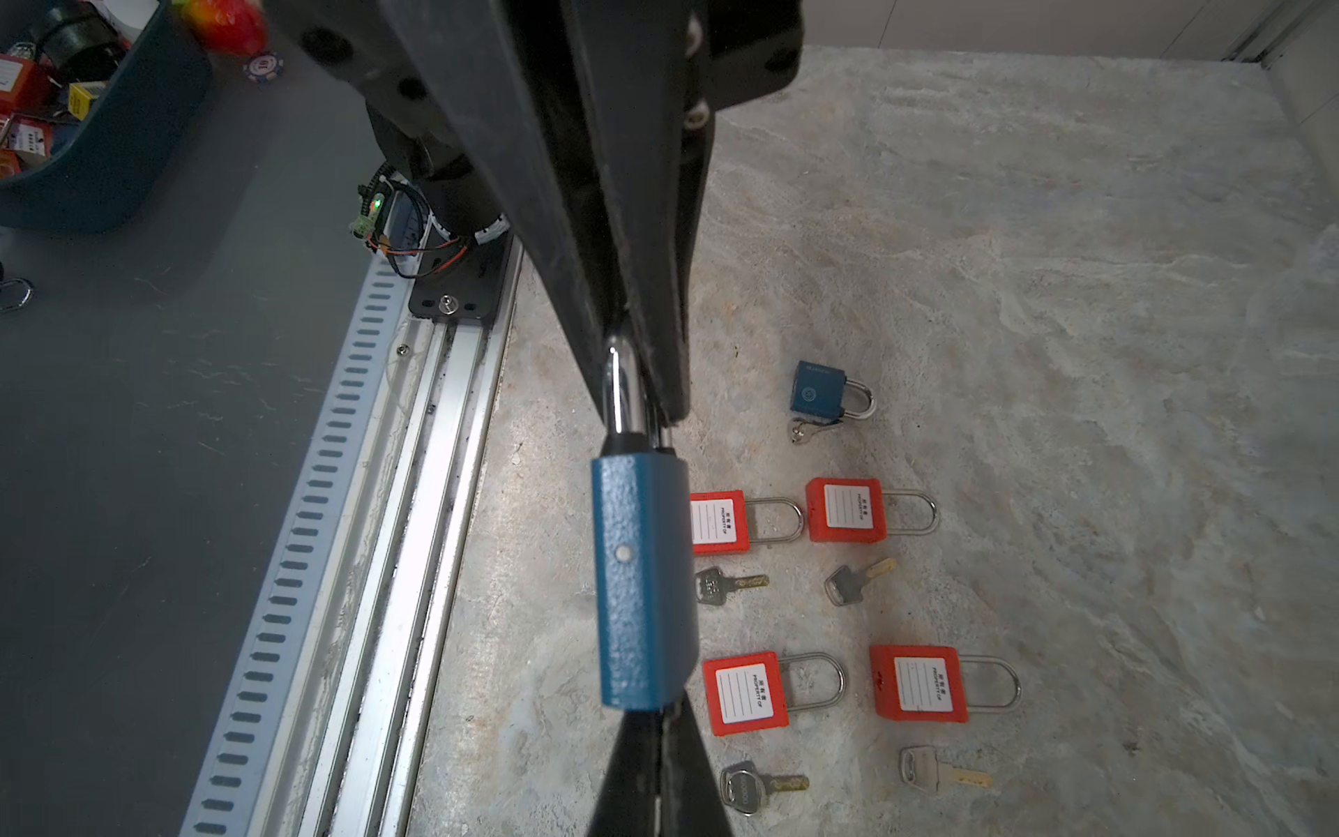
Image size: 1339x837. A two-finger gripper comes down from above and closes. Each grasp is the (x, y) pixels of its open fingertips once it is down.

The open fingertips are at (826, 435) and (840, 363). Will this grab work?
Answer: Yes

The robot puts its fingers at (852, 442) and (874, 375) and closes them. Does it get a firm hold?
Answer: No

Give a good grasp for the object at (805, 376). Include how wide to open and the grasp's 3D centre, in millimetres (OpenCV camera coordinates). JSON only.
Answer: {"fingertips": [[824, 434], [839, 363]], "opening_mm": 59, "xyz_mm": [143, -37, 360]}

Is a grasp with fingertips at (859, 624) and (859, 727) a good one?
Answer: No

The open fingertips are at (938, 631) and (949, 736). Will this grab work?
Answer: Yes

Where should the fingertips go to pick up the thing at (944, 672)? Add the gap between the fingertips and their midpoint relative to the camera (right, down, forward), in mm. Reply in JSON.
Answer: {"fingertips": [[934, 627], [953, 738]], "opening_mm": 59, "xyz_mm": [187, 135, 296]}

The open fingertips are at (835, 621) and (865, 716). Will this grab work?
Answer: No

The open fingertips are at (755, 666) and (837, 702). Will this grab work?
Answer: No

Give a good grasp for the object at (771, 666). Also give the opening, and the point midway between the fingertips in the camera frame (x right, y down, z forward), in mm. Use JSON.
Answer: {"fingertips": [[765, 631], [786, 744]], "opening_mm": 60, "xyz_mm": [82, 138, 296]}

